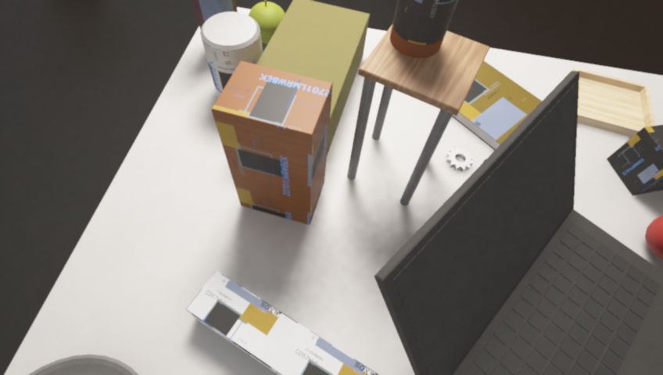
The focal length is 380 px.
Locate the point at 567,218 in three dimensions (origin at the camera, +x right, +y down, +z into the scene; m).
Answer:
(0.296, 0.039, 0.476)

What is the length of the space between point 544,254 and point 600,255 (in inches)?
2.72

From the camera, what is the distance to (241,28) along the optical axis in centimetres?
47.6

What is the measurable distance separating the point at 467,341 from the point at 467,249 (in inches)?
4.44

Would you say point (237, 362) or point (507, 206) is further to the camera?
point (237, 362)

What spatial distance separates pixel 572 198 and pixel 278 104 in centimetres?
38.5

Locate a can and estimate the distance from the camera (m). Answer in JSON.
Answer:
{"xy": [230, 44], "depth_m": 0.459}

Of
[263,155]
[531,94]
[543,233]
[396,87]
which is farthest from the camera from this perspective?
[531,94]

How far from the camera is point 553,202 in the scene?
42.9 centimetres

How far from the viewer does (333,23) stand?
54.3cm

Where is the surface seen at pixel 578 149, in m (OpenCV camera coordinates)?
(0.360, -0.055, 0.551)

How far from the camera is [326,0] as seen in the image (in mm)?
2204

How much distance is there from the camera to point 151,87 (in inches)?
69.89

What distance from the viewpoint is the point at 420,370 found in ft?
1.076

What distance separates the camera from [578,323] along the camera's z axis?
40.8 centimetres

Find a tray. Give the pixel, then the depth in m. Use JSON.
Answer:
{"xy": [614, 103], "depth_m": 0.600}

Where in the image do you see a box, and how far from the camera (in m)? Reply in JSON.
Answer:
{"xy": [275, 138], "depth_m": 0.331}

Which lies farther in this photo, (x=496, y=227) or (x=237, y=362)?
(x=237, y=362)

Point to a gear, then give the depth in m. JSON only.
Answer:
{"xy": [456, 163], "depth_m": 0.515}

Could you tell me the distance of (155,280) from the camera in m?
0.418

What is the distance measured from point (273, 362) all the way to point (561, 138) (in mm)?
366
